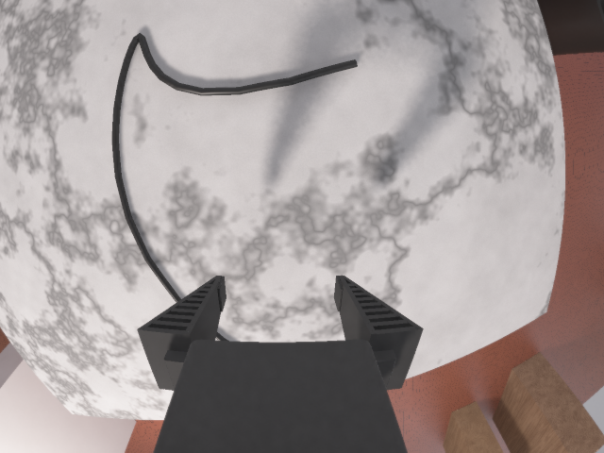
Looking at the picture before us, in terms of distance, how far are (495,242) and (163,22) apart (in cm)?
30.9

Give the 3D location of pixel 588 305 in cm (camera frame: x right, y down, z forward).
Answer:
(224.1, 59.7, 141.4)

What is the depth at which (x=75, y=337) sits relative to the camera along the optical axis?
0.742 feet

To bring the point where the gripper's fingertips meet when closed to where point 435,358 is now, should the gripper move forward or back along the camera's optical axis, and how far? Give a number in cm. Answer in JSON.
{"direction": "forward", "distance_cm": 9.5}

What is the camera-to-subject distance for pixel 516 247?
0.223m

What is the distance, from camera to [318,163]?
185 millimetres

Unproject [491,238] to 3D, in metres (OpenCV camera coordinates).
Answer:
(0.165, 0.010, 0.216)

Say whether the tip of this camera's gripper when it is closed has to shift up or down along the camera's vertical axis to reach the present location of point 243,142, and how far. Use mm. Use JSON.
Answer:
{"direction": "up", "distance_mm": 89}

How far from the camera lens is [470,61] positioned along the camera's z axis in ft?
0.540

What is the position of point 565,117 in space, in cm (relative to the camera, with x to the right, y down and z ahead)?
(128.1, -51.3, 92.0)

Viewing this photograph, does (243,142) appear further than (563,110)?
No

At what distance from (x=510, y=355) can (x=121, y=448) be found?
8.343ft

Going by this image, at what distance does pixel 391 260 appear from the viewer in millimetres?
215

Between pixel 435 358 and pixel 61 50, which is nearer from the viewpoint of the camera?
pixel 61 50

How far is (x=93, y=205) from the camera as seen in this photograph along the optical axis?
7.12 inches

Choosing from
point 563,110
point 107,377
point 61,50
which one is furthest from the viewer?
point 563,110

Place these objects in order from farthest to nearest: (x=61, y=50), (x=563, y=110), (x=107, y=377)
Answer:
(x=563, y=110) → (x=107, y=377) → (x=61, y=50)

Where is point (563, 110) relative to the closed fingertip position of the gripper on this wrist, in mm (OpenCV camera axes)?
(1274, -575, 741)

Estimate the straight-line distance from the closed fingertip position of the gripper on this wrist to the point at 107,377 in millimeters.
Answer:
265

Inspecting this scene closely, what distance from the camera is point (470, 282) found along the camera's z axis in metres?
0.231

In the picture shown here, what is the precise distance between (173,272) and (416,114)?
21.1cm

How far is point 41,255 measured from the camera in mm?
191

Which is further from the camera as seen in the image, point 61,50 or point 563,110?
point 563,110

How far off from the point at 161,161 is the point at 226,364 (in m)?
0.147

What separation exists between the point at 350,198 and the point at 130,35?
0.627 feet

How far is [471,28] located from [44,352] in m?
0.546

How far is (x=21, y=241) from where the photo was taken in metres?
0.184
